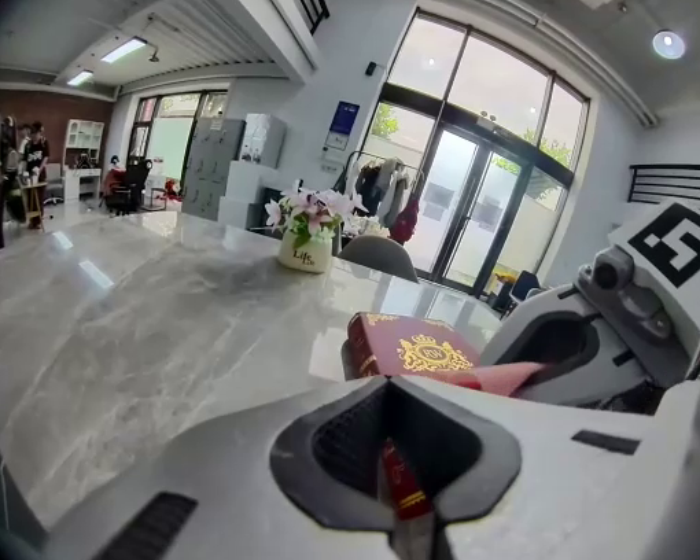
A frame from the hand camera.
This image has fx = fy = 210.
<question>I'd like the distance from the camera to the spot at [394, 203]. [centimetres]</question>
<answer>245 cm.</answer>
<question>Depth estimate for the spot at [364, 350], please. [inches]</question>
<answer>9 in.</answer>
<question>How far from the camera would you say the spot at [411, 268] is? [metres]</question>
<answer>0.83 m.</answer>
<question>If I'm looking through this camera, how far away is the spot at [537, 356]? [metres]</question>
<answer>0.11 m.</answer>
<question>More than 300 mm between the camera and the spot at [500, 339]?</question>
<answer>No.</answer>
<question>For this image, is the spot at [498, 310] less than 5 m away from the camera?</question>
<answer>Yes.</answer>
